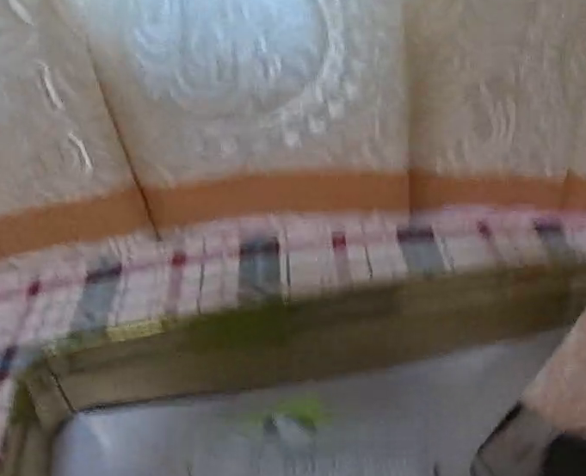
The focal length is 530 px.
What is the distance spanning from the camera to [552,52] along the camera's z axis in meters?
0.249

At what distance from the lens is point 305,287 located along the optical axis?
0.837 ft

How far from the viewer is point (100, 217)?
0.285 meters

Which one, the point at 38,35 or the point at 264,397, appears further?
the point at 38,35

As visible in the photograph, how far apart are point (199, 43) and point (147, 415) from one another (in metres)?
0.168

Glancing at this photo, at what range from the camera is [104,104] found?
0.253 metres

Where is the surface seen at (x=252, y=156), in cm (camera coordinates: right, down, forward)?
(-2.1, -4.4, 28.0)

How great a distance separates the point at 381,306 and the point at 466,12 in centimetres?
16.4

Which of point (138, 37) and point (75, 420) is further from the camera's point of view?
point (138, 37)

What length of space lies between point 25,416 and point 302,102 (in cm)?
19.0

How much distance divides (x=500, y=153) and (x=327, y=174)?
0.331 ft

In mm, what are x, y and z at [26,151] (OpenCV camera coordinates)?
(-140, -54, 255)

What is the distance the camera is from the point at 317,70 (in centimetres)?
24.9

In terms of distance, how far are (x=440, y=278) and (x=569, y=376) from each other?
2.28 inches

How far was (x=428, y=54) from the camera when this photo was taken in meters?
0.256

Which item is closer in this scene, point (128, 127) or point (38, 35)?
point (38, 35)

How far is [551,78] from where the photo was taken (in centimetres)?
25.8

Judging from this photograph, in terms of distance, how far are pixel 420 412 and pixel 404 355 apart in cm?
2.4

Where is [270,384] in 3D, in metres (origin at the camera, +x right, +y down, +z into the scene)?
(-0.008, 0.052, 0.184)

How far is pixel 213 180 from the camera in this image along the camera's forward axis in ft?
0.944

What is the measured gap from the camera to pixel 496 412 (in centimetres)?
17.4

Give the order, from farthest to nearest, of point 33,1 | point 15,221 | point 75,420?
point 15,221 > point 33,1 > point 75,420

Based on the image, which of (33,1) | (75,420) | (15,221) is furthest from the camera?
(15,221)
